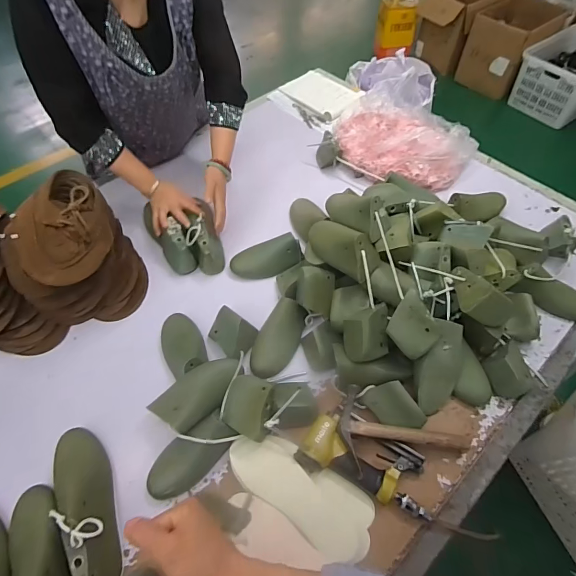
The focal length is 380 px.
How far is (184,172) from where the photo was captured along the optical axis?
1.19 metres

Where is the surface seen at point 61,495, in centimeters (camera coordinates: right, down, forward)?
(-35.2, 32.4, 59.1)

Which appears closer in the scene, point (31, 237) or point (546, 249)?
point (31, 237)

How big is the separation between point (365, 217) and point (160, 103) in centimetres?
53.5

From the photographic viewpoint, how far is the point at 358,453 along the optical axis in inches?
26.32

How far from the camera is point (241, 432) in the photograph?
65.1cm

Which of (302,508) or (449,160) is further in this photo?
(449,160)

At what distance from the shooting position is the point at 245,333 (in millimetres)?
770

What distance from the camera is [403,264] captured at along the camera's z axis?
2.586 ft

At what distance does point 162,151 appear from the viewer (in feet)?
3.54

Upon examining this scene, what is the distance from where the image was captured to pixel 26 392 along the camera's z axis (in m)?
0.76

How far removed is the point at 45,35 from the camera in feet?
2.42

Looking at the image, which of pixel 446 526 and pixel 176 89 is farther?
pixel 176 89

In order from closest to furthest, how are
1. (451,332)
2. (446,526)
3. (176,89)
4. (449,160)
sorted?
(446,526), (451,332), (176,89), (449,160)

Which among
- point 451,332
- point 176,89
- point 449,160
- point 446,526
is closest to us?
point 446,526

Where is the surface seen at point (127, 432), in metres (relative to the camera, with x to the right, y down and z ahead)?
(-0.316, 0.283, 0.745)

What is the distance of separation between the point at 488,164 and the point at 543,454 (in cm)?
82.1

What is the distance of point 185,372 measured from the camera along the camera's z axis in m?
0.71

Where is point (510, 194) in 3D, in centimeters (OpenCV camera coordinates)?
(62.0, -26.0, 105.5)

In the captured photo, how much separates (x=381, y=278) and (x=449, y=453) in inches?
13.27

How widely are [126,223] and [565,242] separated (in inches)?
42.34

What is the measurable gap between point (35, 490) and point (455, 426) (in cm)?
74.2
